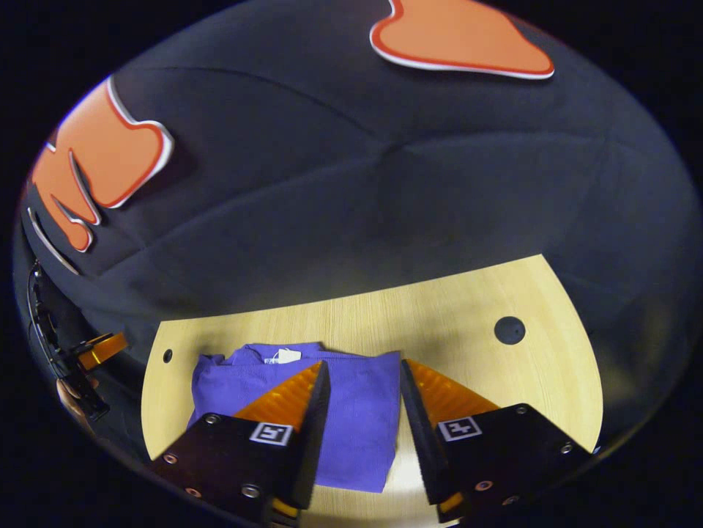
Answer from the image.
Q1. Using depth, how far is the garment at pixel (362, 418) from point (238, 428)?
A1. 0.287 metres

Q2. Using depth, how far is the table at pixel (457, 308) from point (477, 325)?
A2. 0.050 metres

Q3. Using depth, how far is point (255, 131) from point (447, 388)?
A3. 0.228 metres

